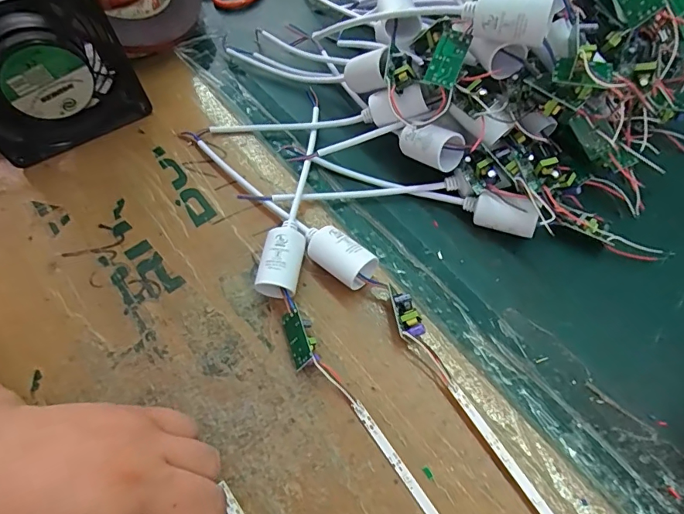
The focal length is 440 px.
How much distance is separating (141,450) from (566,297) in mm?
281

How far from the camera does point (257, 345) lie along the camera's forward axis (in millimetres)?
297

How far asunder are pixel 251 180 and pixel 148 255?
99 mm

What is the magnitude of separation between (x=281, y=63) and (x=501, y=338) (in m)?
0.317

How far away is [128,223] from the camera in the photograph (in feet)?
1.123

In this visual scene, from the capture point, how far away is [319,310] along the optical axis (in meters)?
0.309

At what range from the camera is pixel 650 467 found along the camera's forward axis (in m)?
0.263

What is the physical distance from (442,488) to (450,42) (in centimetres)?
28.2

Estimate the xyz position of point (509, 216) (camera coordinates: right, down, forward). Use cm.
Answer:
(12.0, -2.9, 31.8)

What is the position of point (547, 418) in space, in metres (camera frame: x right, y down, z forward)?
(0.128, 0.101, 0.276)

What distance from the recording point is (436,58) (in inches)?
11.78

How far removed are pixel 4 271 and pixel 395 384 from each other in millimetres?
293

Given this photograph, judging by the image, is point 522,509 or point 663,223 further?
point 663,223

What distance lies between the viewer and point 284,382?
286 millimetres

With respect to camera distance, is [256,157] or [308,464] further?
[256,157]

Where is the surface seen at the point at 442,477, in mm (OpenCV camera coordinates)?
(59, 129, 259)

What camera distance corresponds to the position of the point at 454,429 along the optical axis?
0.270 metres

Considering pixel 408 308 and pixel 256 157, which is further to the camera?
pixel 256 157

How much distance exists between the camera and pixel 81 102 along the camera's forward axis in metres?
0.352

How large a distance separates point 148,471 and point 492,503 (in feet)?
0.609

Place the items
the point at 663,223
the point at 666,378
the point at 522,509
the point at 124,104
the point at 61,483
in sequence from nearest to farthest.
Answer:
1. the point at 61,483
2. the point at 522,509
3. the point at 666,378
4. the point at 663,223
5. the point at 124,104

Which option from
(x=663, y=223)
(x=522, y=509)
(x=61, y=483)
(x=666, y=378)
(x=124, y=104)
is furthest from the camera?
(x=124, y=104)

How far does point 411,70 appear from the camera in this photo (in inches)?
12.72
